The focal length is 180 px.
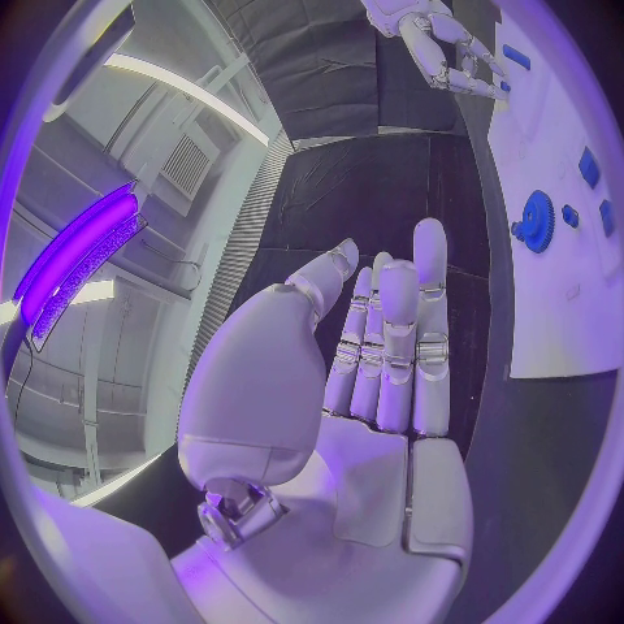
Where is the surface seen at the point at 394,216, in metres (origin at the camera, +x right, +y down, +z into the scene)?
(0.396, -0.384, 0.780)

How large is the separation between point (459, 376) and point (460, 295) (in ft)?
0.916

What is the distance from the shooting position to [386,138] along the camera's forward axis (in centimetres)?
86.7

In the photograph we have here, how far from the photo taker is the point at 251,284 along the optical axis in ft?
3.538

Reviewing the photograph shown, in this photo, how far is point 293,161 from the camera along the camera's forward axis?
3.906 feet

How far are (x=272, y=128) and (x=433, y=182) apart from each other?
183.2cm

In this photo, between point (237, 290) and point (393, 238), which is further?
point (237, 290)

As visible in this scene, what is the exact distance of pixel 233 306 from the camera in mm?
1096

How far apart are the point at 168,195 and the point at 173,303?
96.8 centimetres

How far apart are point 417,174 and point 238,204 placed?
4.771ft

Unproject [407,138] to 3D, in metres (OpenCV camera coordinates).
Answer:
(0.574, -0.866, 0.804)

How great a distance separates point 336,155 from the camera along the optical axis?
1015 mm

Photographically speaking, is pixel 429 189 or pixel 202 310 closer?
pixel 429 189

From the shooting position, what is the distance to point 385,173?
0.836m

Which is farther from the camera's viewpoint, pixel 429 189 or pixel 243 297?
pixel 243 297

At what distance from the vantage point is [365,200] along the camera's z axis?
859 millimetres

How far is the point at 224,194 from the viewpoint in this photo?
1592 millimetres
